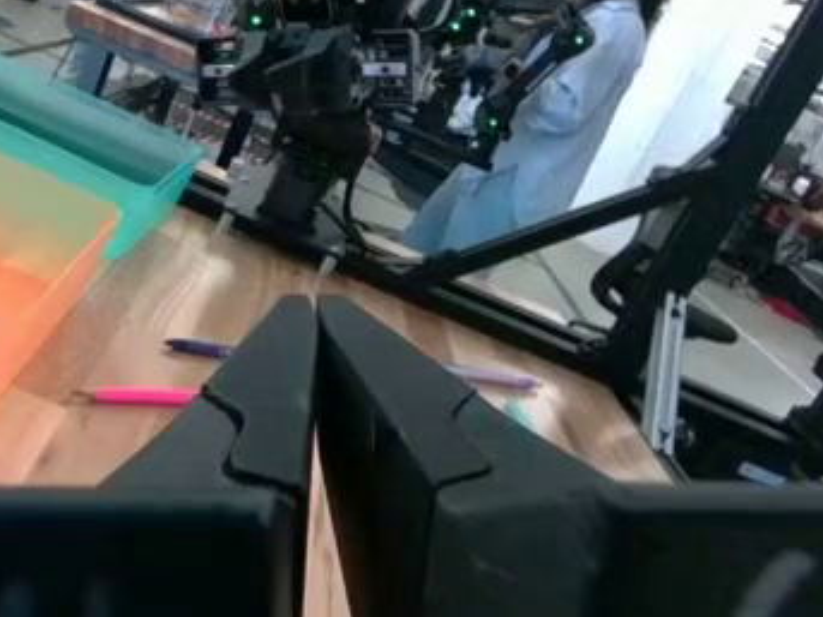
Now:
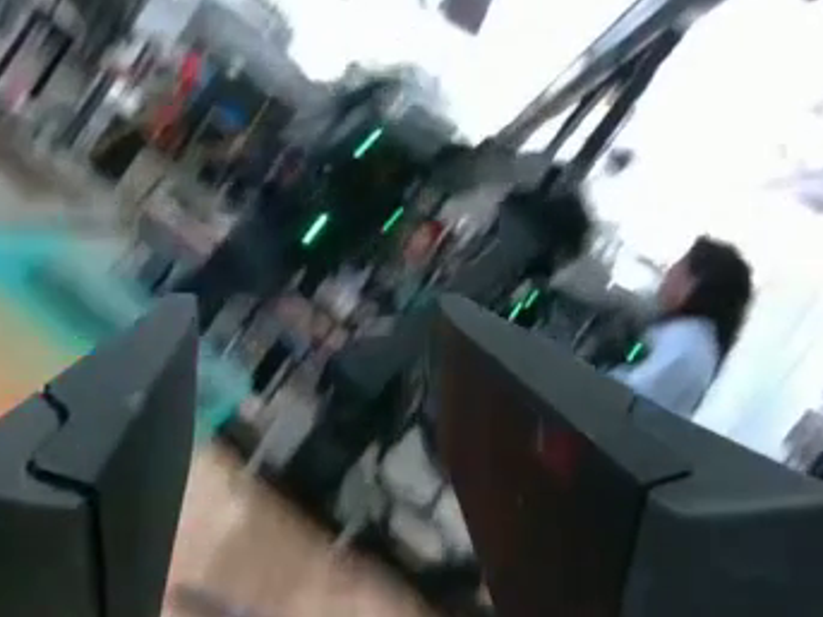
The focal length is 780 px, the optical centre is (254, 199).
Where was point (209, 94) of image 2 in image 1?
out of view
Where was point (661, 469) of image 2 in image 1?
on the gripper
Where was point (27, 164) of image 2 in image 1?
out of view
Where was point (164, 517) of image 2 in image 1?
on the gripper
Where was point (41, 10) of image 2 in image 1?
out of view
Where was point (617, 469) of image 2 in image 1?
on the gripper
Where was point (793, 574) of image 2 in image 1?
on the gripper
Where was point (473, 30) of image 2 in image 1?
out of view
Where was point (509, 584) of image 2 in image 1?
on the gripper
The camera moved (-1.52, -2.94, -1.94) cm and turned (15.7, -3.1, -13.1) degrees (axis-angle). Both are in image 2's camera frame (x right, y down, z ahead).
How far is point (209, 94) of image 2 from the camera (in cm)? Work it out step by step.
Match in image 1: out of view, so can't triangulate
Depth ~ 468.6 cm
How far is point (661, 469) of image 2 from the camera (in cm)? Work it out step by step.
Match in image 1: it moves with the camera, so can't triangulate
Depth ~ 6.1 cm
